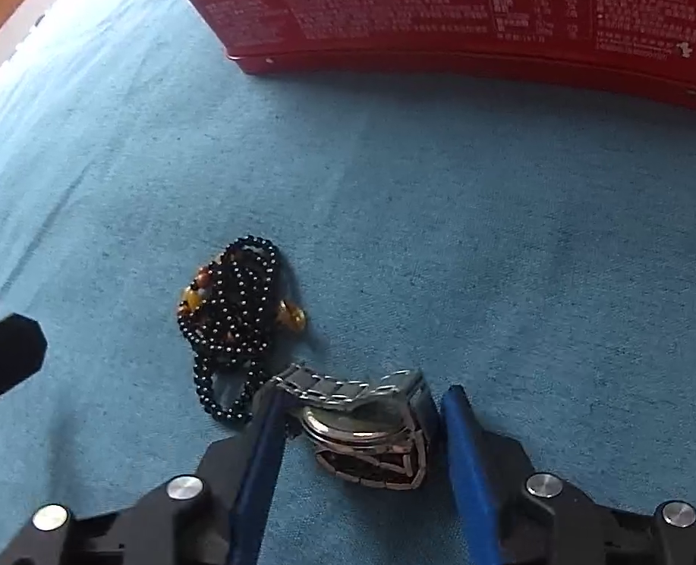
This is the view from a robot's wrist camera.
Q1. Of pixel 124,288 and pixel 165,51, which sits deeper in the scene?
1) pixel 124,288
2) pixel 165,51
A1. 2) pixel 165,51

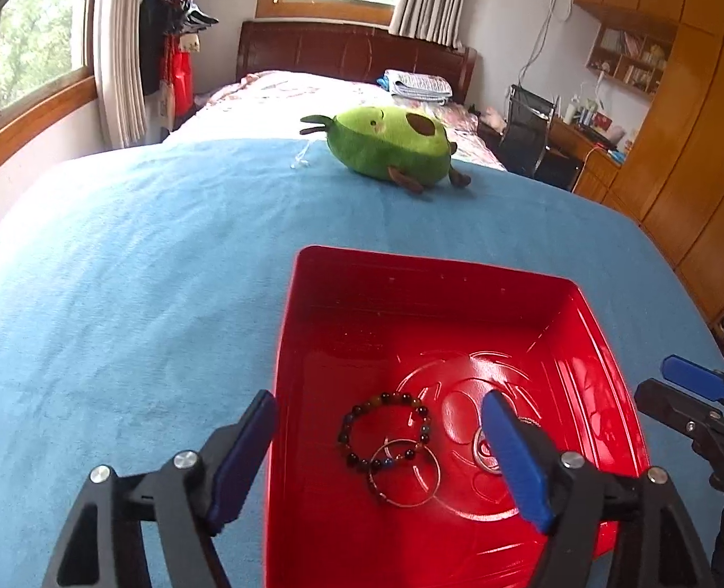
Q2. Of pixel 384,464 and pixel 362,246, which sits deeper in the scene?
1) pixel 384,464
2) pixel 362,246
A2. 2) pixel 362,246

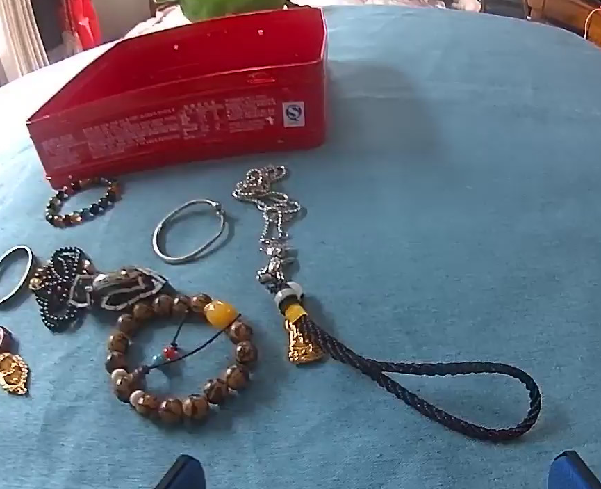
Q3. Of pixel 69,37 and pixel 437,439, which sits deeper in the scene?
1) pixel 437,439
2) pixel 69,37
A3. 2) pixel 69,37

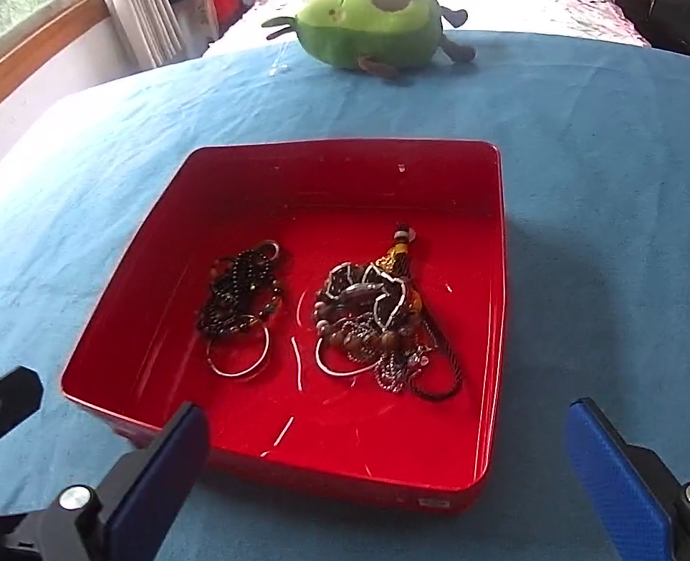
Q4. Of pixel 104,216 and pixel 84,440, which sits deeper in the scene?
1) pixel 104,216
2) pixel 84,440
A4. 1) pixel 104,216

